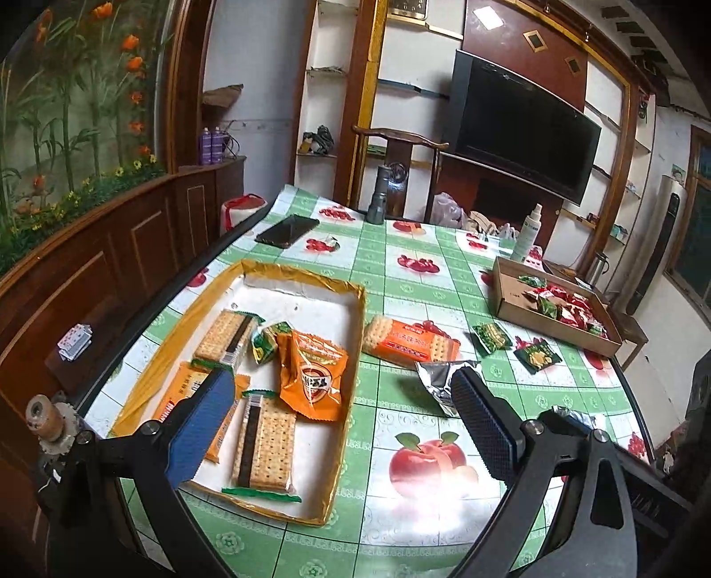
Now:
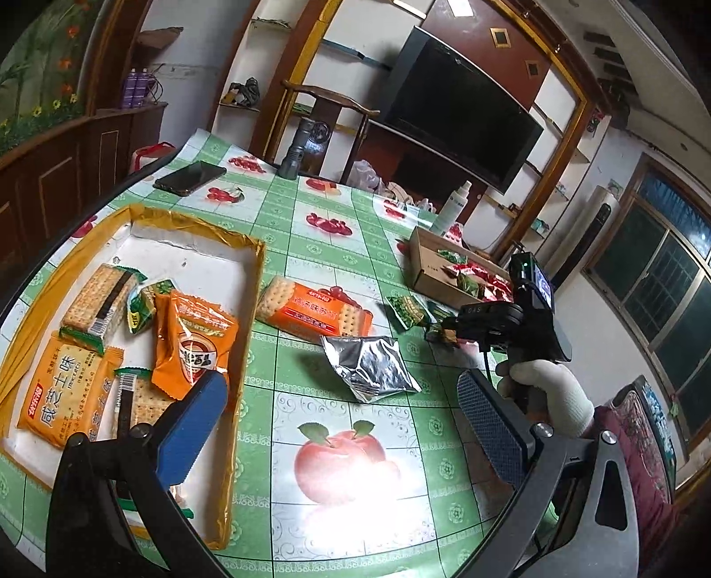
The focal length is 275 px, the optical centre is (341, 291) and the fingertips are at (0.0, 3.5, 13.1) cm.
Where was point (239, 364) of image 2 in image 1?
[349, 387]
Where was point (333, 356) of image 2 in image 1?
[425, 378]
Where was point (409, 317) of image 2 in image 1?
[492, 342]
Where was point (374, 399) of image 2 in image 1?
[459, 413]
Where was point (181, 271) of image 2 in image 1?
[295, 314]
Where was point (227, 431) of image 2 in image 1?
[337, 438]
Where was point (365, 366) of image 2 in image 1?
[451, 385]
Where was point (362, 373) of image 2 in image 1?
[449, 391]
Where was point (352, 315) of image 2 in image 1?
[441, 344]
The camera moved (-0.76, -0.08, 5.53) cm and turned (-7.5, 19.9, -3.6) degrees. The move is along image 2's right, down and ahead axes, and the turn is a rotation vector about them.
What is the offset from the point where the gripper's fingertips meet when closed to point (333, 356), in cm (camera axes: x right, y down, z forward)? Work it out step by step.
In image 1: (425, 378)
Lens distortion: too large to triangulate
Depth ≈ 23.1 cm
Right of the camera ≈ -0.8 cm
Down from the camera ≈ 5.6 cm
From the fingertips = (right, down, depth) - fingertips = (-0.8, 5.6, 23.1) - (0.0, 3.5, 13.1) = (-0.8, 2.1, 10.0) cm
If I closed now, would that point be between the fingertips? no
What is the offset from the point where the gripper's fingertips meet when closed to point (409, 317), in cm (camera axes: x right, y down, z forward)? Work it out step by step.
In image 1: (492, 342)
Lens distortion: too large to triangulate
Depth ≈ 34.1 cm
Right of the camera ≈ 8.6 cm
Down from the camera ≈ 3.3 cm
From the fingertips = (right, down, depth) - fingertips = (8.6, 3.3, 34.1) - (0.0, 3.5, 13.1) = (8.6, -0.2, 21.0) cm
If I closed now, would that point be between the fingertips? no
